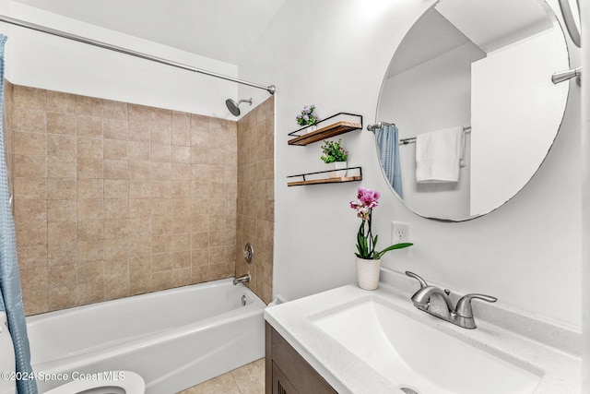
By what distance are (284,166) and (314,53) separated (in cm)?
71

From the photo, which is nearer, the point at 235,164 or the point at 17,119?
the point at 17,119

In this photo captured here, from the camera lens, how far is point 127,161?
2133 mm

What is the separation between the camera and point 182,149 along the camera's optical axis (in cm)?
235

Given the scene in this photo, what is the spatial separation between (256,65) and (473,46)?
5.87 ft

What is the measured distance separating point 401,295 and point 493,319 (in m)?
0.28

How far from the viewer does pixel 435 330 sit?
79 centimetres

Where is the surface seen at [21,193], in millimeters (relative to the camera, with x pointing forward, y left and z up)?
(1788, 1849, 25)

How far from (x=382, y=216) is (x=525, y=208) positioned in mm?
461

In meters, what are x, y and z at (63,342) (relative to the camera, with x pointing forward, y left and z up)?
(1.80, 1.58, -0.99)

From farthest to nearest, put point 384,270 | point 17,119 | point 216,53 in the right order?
point 216,53, point 17,119, point 384,270

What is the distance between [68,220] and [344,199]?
2012 mm

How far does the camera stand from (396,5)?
104cm

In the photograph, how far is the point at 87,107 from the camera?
1985 mm

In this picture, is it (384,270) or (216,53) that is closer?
(384,270)

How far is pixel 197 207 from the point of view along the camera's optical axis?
95.8 inches

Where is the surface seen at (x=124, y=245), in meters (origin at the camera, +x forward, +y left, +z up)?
(2.13, 1.37, -0.39)

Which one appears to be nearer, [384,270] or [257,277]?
[384,270]

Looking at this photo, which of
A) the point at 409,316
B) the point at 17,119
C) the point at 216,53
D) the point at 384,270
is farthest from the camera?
the point at 216,53

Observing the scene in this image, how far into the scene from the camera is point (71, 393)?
44.5 inches

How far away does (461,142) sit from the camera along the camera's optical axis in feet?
2.72

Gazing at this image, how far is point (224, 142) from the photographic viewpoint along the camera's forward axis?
2555 mm

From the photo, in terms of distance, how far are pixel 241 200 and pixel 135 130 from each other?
1042mm
